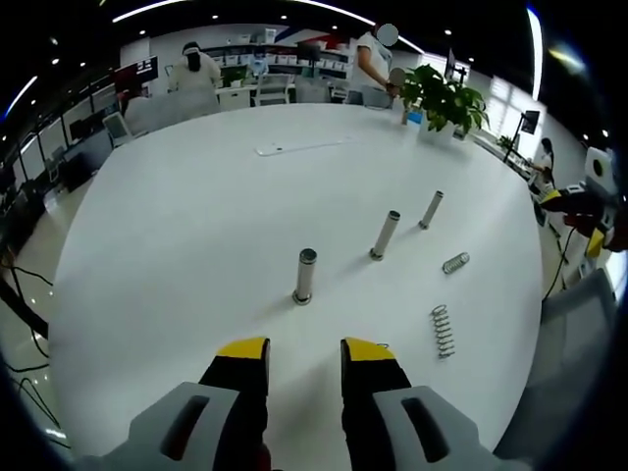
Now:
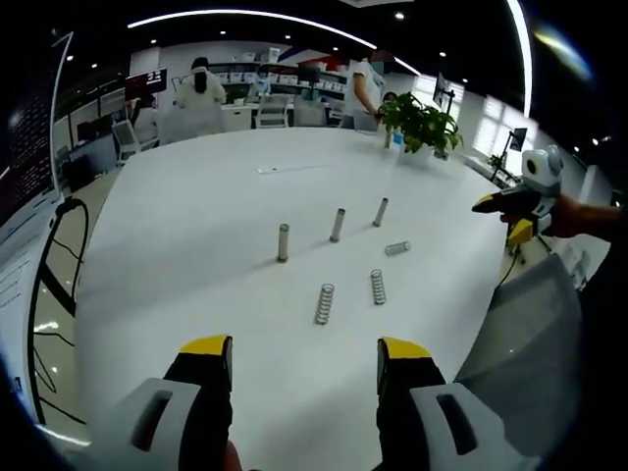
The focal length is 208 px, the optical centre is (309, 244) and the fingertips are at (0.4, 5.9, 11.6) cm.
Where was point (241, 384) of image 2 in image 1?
out of view
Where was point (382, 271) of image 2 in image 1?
[447, 307]
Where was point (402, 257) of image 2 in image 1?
[463, 276]
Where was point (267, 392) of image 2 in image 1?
out of view
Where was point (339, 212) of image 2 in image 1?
[389, 217]
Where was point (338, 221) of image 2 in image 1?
[386, 230]
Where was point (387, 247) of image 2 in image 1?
[444, 264]
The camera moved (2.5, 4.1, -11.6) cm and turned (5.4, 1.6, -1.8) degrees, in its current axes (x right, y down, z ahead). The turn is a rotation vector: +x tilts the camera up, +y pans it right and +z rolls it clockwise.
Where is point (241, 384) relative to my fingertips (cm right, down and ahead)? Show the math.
Match in image 1: out of view, so can't triangulate
Estimated depth ≈ 15.9 cm
Right of the camera ≈ -6.5 cm
Down from the camera ≈ 13.4 cm
From the fingertips = (right, down, depth) - fingertips = (-6.5, 13.4, 15.9) - (0.4, 5.9, 11.6) = (-6.9, 7.5, 4.3) cm
Between the fingers? no
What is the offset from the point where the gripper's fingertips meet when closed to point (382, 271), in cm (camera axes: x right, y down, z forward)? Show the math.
Match in image 1: (447, 307)
Lens distortion: too large to triangulate
Estimated depth ≈ 29.6 cm
Right of the camera ≈ 10.9 cm
Down from the camera ≈ 4.0 cm
From the fingertips = (right, down, depth) - fingertips = (10.9, 4.0, 29.6) - (0.4, 5.9, 11.6) = (10.5, -1.9, 18.0) cm
Between the fingers? no
